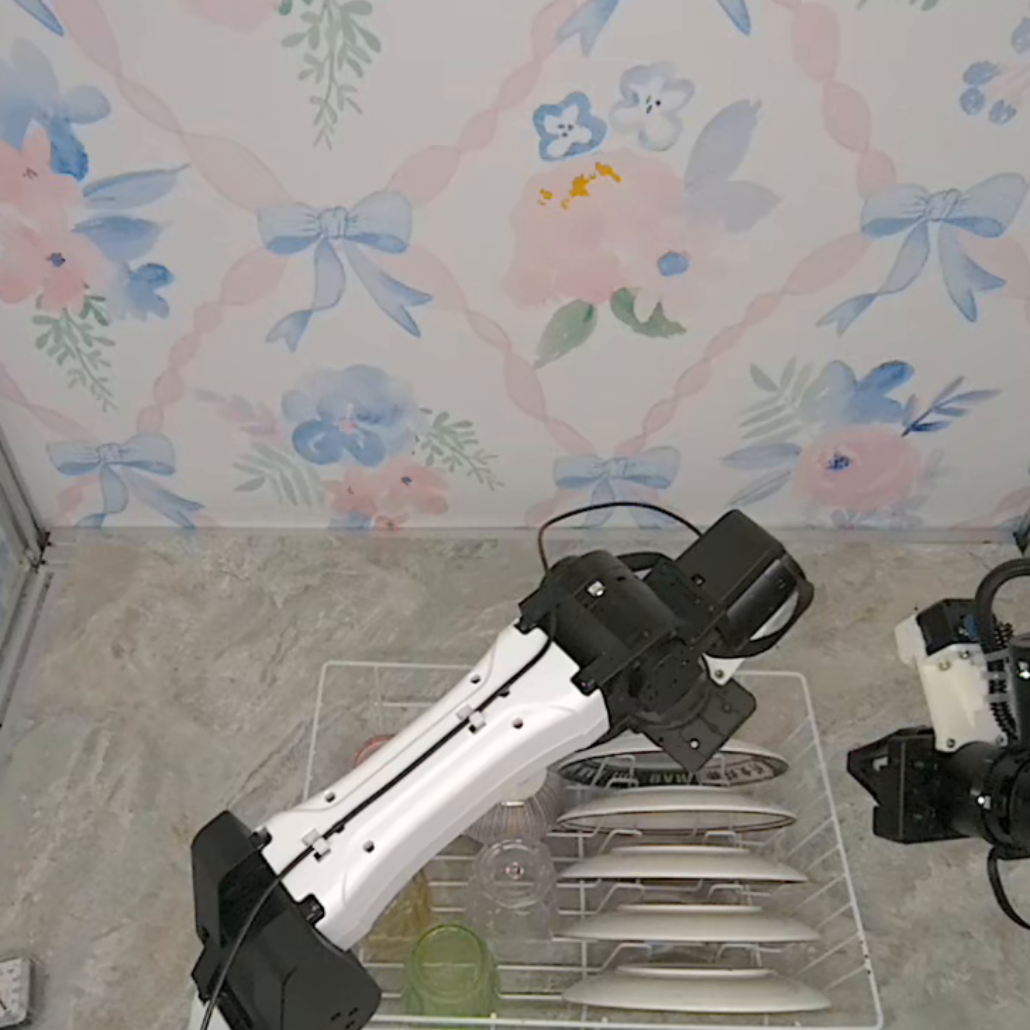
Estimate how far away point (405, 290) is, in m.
1.03
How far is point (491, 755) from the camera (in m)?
0.51
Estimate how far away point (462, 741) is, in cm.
51.5
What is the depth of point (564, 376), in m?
1.10
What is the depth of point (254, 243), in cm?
98.9
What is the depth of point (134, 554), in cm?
121.4
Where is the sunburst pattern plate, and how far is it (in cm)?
(678, 816), 94.0 cm
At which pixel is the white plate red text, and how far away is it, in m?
(653, 863), 0.845 m
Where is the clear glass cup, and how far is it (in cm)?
(516, 882), 84.0 cm
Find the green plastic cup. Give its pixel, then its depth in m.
(450, 964), 0.798 m
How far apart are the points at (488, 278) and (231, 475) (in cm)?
37.9
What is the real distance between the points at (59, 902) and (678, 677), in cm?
65.9
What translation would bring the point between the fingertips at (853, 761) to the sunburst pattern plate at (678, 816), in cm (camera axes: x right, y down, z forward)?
-8.4, 7.1, 20.0
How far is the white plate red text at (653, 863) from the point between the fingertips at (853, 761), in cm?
18.7
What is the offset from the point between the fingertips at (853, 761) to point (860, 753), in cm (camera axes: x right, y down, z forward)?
0.0, -0.7, -1.4
